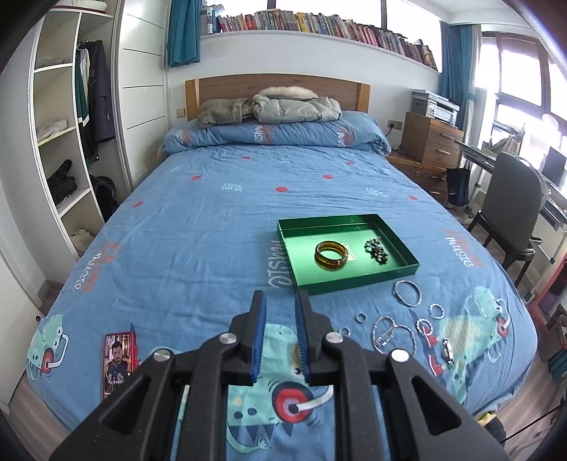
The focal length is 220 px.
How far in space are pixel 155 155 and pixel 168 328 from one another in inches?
64.55

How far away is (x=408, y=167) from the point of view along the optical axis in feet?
5.09

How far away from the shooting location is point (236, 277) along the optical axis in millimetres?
434

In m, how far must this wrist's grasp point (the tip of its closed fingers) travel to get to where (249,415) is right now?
0.25

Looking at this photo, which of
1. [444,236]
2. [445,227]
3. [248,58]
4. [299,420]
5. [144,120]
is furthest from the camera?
[248,58]

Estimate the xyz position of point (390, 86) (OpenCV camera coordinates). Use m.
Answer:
(1.012, -1.405, 1.454)

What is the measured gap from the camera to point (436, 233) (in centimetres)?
59.2

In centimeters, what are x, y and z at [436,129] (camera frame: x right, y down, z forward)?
(132.9, -93.9, 133.3)

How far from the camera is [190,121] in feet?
4.28

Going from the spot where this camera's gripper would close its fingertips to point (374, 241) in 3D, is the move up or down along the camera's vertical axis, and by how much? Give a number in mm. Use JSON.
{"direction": "up", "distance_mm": 28}

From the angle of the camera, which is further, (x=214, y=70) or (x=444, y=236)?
(x=214, y=70)

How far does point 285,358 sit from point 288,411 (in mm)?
89

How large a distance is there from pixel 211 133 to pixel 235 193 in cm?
76.2

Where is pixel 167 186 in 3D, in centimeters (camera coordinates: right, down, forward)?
(-46.9, -21.7, 80.0)

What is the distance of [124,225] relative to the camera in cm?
59.2

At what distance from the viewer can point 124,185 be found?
120.4 centimetres

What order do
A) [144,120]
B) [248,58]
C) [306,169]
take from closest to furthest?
[306,169], [144,120], [248,58]

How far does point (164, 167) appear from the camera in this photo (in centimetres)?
101.1

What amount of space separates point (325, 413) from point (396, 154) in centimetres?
198.8

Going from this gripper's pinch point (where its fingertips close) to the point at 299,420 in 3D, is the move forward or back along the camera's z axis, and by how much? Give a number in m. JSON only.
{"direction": "forward", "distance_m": 0.100}

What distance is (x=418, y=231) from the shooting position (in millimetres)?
595

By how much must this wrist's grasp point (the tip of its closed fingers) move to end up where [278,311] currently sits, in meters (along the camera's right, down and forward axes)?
(-0.004, 0.095, 0.246)

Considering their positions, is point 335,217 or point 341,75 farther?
point 341,75

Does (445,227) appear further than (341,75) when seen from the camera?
No

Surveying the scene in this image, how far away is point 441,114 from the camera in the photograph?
1.32 m

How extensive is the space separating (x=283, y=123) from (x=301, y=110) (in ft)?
0.47

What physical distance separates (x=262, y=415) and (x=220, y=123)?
1428 mm
